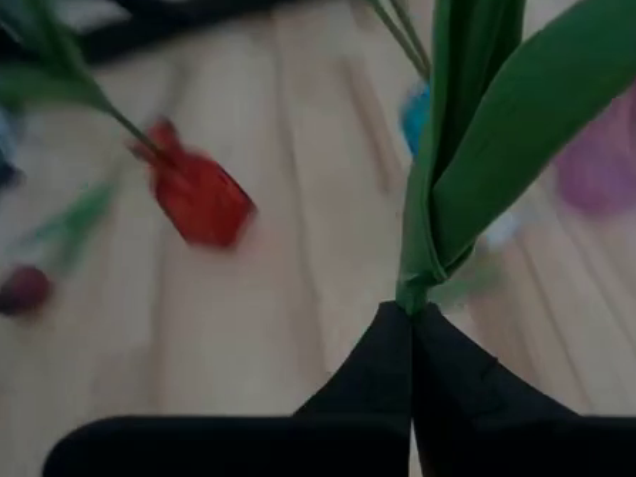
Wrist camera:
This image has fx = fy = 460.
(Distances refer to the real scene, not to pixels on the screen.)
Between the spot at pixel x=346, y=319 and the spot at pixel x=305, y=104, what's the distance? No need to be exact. 24 centimetres
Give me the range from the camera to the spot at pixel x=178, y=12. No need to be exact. 59 centimetres
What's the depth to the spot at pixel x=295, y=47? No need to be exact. 53 centimetres
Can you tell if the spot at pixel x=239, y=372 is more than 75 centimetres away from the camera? nope
